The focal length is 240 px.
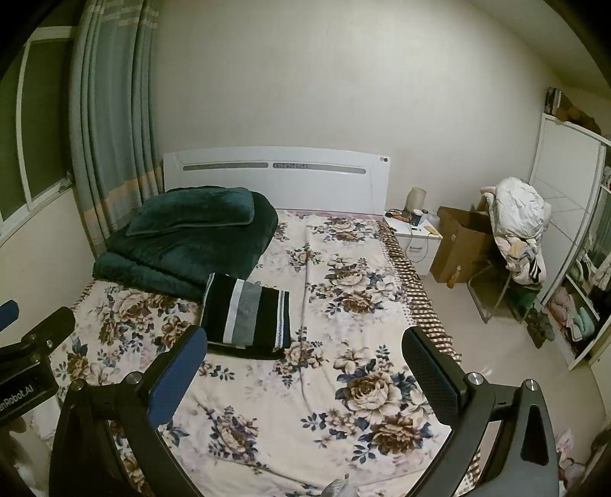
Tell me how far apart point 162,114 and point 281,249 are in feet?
4.753

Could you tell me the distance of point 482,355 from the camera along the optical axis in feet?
3.849

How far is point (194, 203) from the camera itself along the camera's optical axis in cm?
105.9

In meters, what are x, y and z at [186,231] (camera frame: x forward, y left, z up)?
(1.001, 0.544, 0.129)

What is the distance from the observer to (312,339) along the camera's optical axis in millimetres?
789

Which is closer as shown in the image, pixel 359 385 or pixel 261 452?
pixel 261 452

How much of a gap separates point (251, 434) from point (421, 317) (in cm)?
77.7

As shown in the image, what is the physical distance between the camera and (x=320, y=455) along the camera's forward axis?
45.1 cm

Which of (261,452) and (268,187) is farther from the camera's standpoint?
(268,187)

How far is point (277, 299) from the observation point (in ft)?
2.606

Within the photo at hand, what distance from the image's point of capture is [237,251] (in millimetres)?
984

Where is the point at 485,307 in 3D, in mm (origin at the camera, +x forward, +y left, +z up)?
(1513, -1550, -406)

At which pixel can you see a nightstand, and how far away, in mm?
(416, 237), 1560 mm

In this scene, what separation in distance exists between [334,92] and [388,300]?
137.6 cm

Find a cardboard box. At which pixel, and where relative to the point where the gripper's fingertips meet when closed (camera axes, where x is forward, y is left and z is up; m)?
[458,245], offset (1.425, -1.230, 0.146)

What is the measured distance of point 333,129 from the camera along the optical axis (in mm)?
1466

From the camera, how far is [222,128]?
1441mm

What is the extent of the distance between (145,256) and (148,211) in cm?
27.8

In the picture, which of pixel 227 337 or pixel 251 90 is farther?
pixel 251 90
